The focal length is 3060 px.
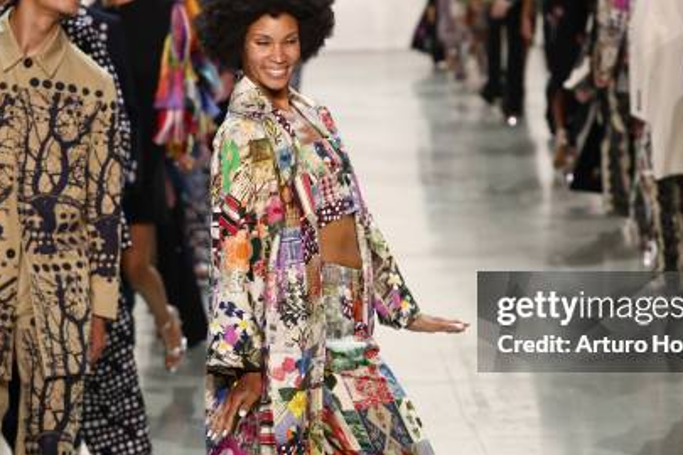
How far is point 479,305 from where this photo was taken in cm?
1037

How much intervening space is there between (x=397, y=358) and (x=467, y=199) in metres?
5.29

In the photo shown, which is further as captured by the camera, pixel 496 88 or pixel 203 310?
pixel 496 88

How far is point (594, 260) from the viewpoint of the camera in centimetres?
1319

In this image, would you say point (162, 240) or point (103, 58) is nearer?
point (103, 58)

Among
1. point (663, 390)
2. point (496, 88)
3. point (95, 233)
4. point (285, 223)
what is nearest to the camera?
point (285, 223)

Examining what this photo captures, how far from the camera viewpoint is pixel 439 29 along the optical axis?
26.9m

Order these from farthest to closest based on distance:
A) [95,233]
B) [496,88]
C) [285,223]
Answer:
[496,88], [95,233], [285,223]

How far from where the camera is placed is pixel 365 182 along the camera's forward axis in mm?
16879

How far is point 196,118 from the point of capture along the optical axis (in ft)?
34.1

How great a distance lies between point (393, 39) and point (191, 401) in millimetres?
23258

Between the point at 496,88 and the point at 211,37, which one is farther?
the point at 496,88

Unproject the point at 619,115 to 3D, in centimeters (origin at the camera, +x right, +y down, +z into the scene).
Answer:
(121, -49, 1326)

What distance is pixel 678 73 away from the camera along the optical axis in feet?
35.3

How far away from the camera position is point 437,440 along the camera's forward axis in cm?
897

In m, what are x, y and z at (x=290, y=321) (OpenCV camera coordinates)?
(-0.09, 0.17, 5.53)

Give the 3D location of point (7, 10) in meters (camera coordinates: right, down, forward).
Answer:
(-0.73, -0.48, 6.74)

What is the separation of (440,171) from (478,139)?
7.73 ft

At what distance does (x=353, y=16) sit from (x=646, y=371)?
22736 millimetres

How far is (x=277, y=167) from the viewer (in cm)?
558

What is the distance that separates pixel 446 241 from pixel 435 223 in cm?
76

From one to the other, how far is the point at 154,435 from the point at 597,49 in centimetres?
446

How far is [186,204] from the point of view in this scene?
38.9 feet
